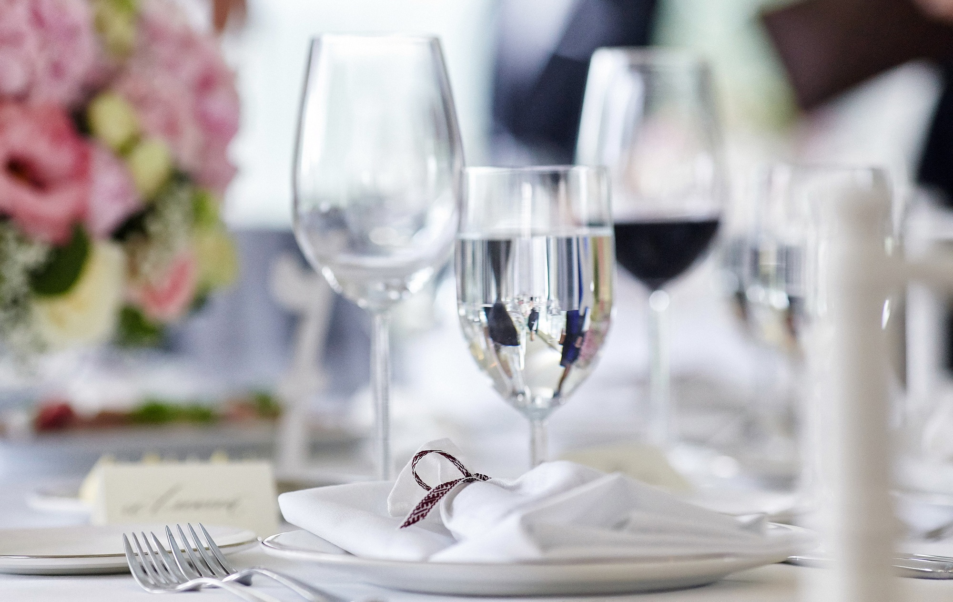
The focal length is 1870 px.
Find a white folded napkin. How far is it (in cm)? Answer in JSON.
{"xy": [518, 519], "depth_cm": 77.6}
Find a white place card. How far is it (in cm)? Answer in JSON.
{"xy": [187, 495], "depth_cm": 106.5}
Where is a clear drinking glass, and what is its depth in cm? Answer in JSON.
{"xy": [377, 180], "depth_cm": 107.3}
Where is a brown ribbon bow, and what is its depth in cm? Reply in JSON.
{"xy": [439, 488], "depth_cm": 84.9}
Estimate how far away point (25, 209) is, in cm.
127.6
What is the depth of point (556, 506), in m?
0.791
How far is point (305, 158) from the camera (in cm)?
108.3
